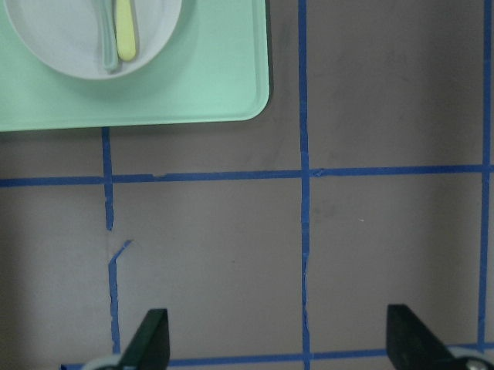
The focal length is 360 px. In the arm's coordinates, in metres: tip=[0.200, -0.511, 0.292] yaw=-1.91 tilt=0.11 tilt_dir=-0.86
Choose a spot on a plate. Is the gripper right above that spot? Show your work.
Plate: at (59, 30)
Where the gripper would land: (247, 230)
Offset right in the picture ~ -0.218 m
Offset up in the picture ~ 0.246 m
Picture right, in the arm's axes = (cos(yaw), sin(yaw)) = (cos(-1.91), sin(-1.91)) = (-0.333, -0.943)
Picture up, in the arm's axes = (-sin(yaw), cos(yaw)) = (0.943, -0.333)
Move = offset right * picture right + offset up * picture up = -0.218 * (-0.333, -0.943) + 0.246 * (0.943, -0.333) = (0.305, 0.124) m
Target = tip + move = (0.200, -0.511) + (0.305, 0.124) = (0.505, -0.387) m
Distance to move = sqrt(0.305**2 + 0.124**2) = 0.329 m
Lined up (within 0.02 m)? 0.329 >= 0.02, so no
